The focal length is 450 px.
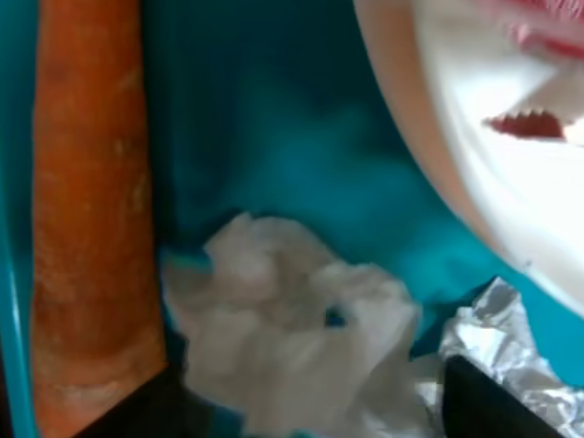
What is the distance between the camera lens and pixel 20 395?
11.3 cm

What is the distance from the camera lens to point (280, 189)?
10.8 centimetres

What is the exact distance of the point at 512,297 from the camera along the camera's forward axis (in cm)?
11.7

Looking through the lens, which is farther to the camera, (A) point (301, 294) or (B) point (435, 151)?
(A) point (301, 294)

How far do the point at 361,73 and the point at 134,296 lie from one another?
0.068 metres

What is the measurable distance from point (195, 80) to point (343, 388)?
74 mm

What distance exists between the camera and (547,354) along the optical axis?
0.127m

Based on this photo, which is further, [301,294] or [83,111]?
[301,294]

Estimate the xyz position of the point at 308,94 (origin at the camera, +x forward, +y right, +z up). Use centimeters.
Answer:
(9.9, 0.4, 2.7)

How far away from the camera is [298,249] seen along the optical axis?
0.109 metres

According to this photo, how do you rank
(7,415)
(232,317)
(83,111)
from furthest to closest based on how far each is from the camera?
(7,415)
(232,317)
(83,111)

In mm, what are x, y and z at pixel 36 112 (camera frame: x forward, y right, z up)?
(85, -46, 19)

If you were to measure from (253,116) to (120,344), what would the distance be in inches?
2.22

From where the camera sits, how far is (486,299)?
116 millimetres

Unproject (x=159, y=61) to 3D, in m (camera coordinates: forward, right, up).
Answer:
(0.096, -0.028, 0.033)

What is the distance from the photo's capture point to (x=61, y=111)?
0.271 ft

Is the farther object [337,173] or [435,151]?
[337,173]

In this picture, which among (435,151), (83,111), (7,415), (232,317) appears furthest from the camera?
(7,415)

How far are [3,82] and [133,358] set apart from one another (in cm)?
6.1

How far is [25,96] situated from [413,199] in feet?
0.278

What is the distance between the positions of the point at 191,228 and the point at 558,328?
106mm

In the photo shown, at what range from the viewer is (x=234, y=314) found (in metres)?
0.104

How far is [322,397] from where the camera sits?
3.88 inches
